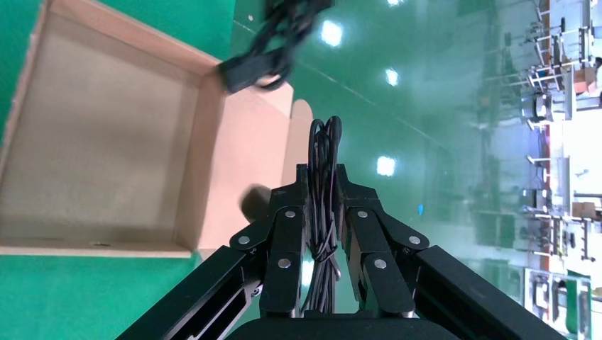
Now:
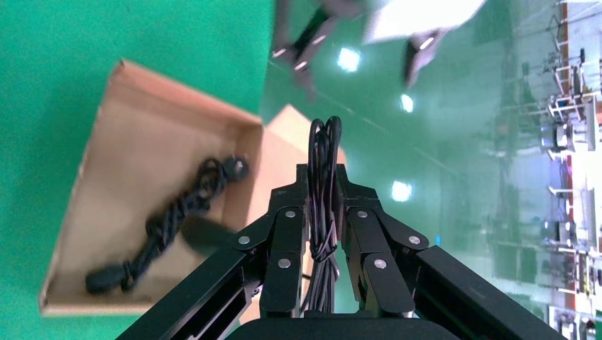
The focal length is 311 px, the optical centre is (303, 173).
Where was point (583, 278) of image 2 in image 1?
[556, 241]
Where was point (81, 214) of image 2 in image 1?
[26, 158]
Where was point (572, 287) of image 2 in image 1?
[547, 250]
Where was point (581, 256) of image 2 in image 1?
[556, 220]
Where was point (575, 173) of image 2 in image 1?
[552, 143]
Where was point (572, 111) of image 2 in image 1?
[551, 81]
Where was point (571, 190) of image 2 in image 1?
[548, 158]
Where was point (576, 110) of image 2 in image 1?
[555, 80]
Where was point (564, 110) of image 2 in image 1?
[544, 80]
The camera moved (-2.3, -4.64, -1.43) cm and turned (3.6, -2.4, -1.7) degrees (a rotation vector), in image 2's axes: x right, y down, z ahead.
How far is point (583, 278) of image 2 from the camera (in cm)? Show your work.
In image 1: (556, 241)
Lens distortion: small
With the camera's turn undone = (556, 241) rotated by (-3.6, 2.4, 1.7) degrees = (581, 273)
Parallax in y = 273 - 278 = -5 px, too small to triangulate
Depth by eye ≈ 366.7 cm
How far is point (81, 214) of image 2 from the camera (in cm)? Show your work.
In image 1: (26, 158)
Lens distortion: small
With the camera's turn undone = (26, 158) rotated by (-3.6, 2.4, 1.7) degrees = (49, 170)
Parallax in y = 170 - 214 = -44 px
Pixels from centre = 170 - 173 = -3 px
Depth = (focal length * move down - pixels from centre * move ahead) / parallax = (311 * (-4.64) - (-3) * (-1.43)) / (-44) = (-1443.04 - 4.29) / (-44) = -1447.33 / (-44) = 32.9 cm
